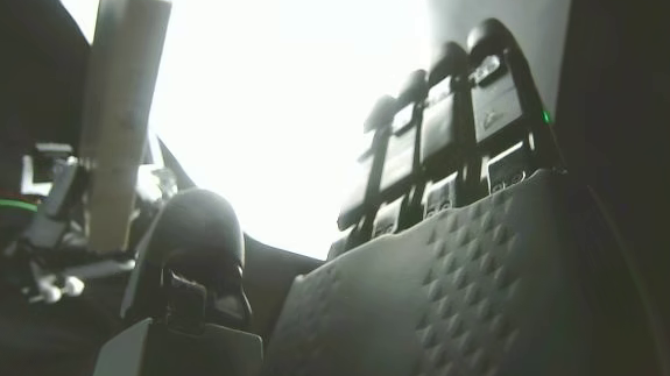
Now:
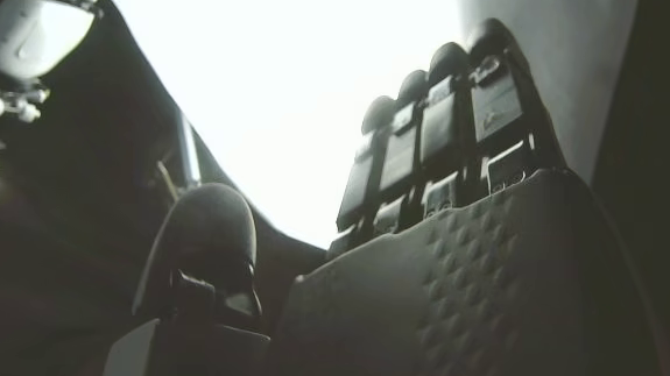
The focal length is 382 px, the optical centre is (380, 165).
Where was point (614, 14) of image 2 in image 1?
out of view
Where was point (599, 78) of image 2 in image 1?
[546, 56]
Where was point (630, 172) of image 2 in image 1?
[582, 148]
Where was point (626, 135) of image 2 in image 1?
[575, 111]
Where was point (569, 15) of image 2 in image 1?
out of view
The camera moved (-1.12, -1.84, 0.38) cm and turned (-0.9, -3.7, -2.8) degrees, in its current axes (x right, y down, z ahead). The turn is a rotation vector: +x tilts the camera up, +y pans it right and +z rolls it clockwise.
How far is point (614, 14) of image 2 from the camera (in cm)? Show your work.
In image 1: out of view, so can't triangulate
Estimated depth ~ 25.7 cm
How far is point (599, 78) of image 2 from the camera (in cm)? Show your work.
In image 1: (546, 56)
Lens distortion: small
Without the rotation = (546, 56) rotated by (0.9, 3.7, 2.8) degrees = (583, 55)
Shift in y = 55 - 78 = -23 px
Pixels from centre = 55 - 165 = -110 px
Depth = (focal length * move down - pixels from centre * move ahead) / shift = (382 * (-1.84) - (-110) * 0.38) / (-23) = (-702.88 - (-41.8)) / (-23) = -661.08 / (-23) = 28.7 cm
